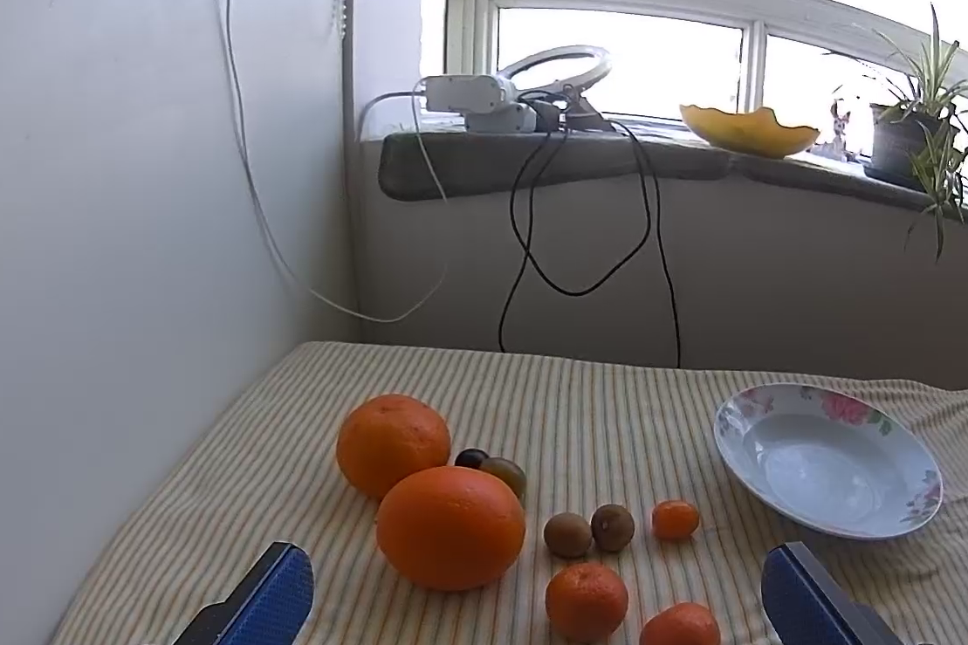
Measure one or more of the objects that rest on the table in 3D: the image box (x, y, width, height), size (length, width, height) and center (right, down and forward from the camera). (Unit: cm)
1. large orange fruit: [545, 563, 83, 80], [3.5, 3.0, 3.1], [4.6, 13.5, 22.1] cm
2. large orange fruit: [376, 466, 149, 125], [7.3, 4.0, 5.7], [-1.8, 10.9, 25.2] cm
3. dark round fruit: [590, 504, 45, 48], [2.2, 1.7, 1.9], [7.1, 11.7, 27.8] cm

